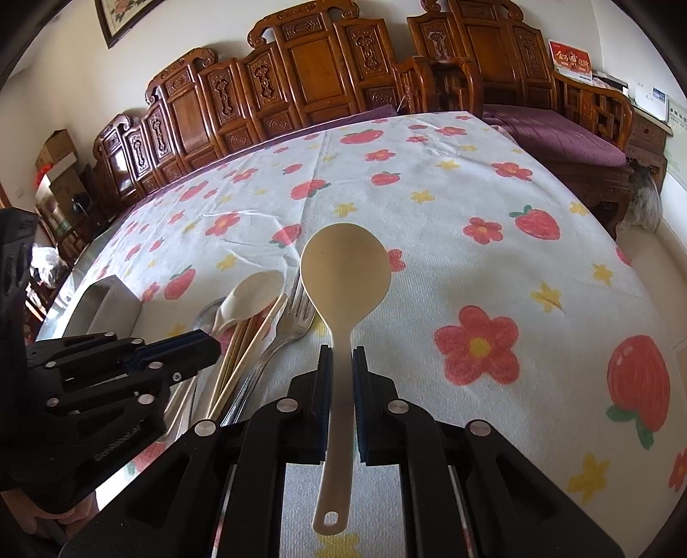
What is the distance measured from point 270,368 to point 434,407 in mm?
107

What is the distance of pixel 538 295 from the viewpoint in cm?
14.7

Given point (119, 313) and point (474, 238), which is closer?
point (474, 238)

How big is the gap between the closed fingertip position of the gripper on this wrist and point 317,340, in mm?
48

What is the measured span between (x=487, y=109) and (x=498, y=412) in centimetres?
104.2

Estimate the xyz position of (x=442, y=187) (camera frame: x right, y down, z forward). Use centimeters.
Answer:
(10.8, -11.0, 25.4)

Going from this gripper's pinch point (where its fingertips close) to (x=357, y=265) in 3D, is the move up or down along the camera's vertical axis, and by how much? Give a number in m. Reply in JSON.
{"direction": "up", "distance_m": 0.051}

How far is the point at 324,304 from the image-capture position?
14.2 centimetres

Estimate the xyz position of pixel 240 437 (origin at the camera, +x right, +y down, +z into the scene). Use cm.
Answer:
(-3.1, 4.6, 6.8)

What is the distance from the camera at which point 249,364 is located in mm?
170

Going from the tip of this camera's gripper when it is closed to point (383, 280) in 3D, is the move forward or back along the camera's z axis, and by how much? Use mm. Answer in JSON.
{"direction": "forward", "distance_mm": 24}

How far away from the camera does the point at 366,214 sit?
0.251 metres

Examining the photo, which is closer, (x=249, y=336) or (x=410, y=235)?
(x=249, y=336)

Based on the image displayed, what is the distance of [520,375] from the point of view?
121 mm

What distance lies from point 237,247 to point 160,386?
0.206m

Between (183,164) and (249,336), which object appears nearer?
(249,336)

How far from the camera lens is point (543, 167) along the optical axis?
0.244 meters

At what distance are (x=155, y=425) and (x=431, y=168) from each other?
343 mm

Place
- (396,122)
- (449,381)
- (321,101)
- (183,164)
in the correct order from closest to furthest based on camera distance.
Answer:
(449,381) < (396,122) < (321,101) < (183,164)

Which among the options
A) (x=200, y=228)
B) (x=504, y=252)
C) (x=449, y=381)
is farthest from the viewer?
(x=200, y=228)

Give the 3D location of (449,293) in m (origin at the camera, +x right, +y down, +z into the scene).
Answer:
(0.073, 0.003, 0.170)

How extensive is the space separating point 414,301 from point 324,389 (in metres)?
0.105

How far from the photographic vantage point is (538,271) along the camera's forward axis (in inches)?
6.25

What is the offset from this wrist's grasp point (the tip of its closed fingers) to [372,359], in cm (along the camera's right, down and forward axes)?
(1.7, 0.6, 2.6)

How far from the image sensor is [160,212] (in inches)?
19.49

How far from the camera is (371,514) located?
96mm

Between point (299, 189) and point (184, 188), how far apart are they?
421 millimetres
